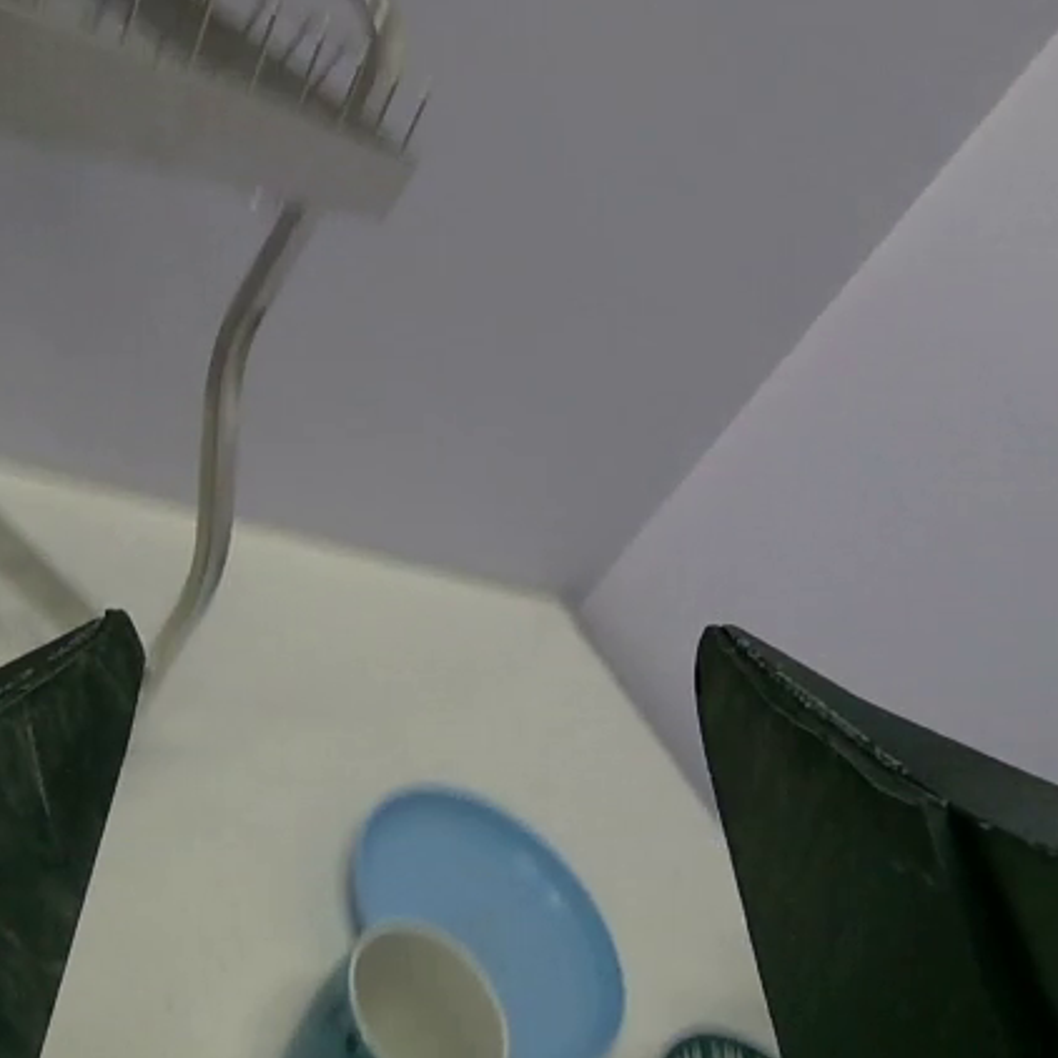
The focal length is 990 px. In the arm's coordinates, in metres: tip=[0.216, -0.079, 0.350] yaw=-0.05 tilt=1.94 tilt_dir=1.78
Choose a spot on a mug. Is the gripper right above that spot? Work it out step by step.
Mug: at (402, 1031)
Going straight down, the gripper lands: below the picture
Offset right in the picture: about 0.159 m
Offset up in the picture: about 0.176 m
Picture right, in the arm's axes = (cos(yaw), sin(yaw)) = (cos(-0.05), sin(-0.05)) = (0.999, -0.050)
Picture up, in the arm's axes = (-sin(yaw), cos(yaw)) = (0.050, 0.999)
Move = offset right * picture right + offset up * picture up = 0.159 * (0.999, -0.050) + 0.176 * (0.050, 0.999) = (0.168, 0.168) m
Target = tip + move = (0.216, -0.079) + (0.168, 0.168) = (0.384, 0.089) m
Distance to move = sqrt(0.168^2 + 0.168^2) = 0.238 m
Lined up (within 0.02 m)? 0.238 >= 0.02, so no
